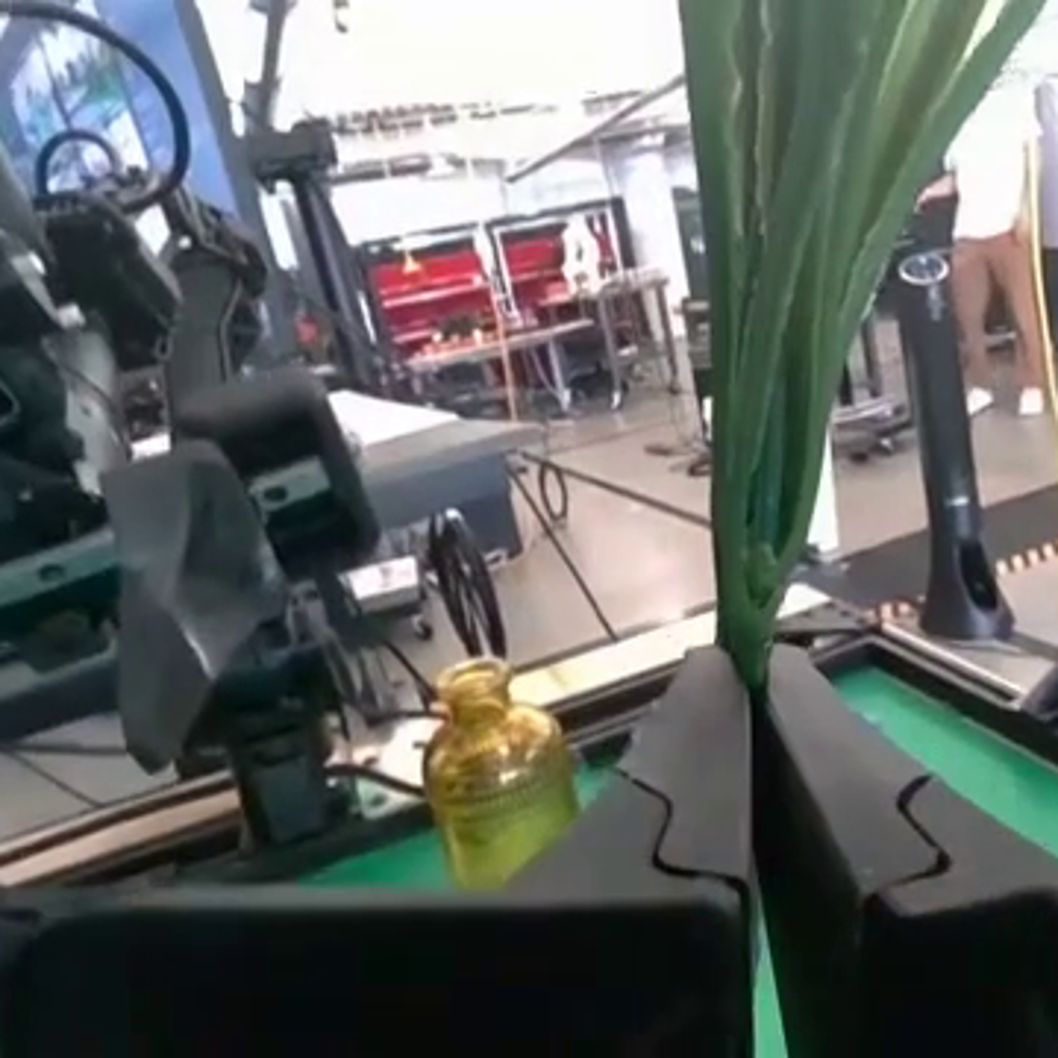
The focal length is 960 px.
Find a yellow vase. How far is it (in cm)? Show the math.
Position in the image: (489, 771)
Opposite edges: (427, 789), (568, 748)
Span in the image = sqrt((568 - 427)^2 + (789 - 748)^2) = 147 px
True span ≈ 6.5 cm
Distance from the camera = focal length * true span / span in the image = 960 * 6.5 / 147 = 42.4 cm
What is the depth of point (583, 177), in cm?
569.4
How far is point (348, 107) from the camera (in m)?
5.184
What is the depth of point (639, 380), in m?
5.918
